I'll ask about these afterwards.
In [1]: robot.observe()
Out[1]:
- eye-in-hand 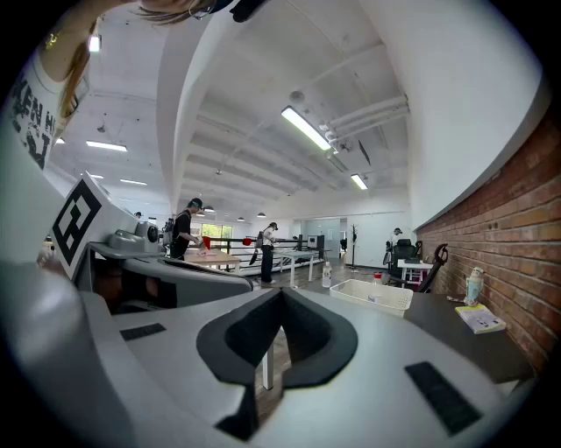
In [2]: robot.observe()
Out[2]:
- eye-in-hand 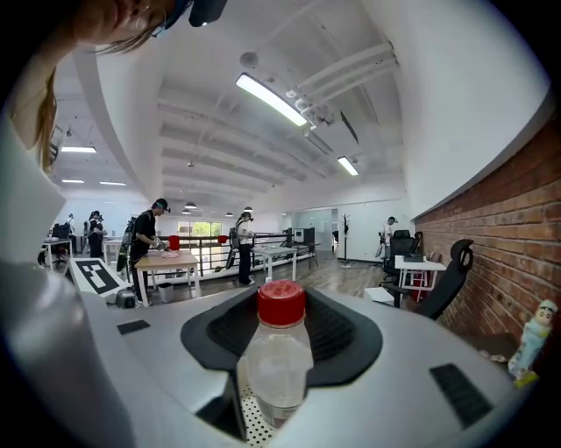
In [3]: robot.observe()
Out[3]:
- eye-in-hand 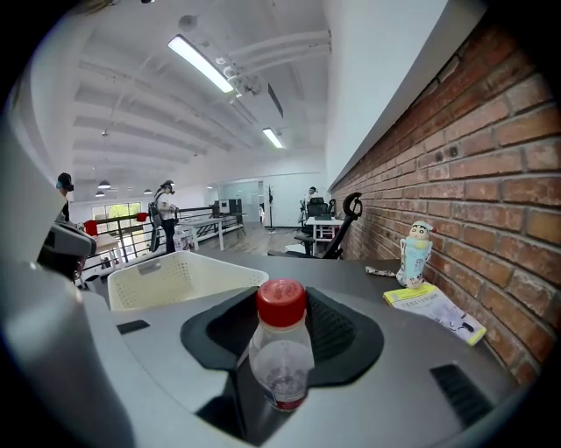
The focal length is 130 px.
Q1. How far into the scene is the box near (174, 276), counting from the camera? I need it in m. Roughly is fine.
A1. 0.3 meters

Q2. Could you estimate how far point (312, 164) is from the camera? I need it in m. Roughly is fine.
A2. 4.6 meters

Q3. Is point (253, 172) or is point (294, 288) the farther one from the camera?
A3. point (253, 172)

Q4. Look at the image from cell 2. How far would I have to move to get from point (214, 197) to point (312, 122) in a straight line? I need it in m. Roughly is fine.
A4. 5.6 meters

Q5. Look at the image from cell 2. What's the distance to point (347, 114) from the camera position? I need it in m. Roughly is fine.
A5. 1.9 meters

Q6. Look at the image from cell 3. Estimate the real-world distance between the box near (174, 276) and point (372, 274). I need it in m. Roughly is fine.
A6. 0.7 meters

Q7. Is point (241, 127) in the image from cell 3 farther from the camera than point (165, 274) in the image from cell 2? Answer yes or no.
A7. yes

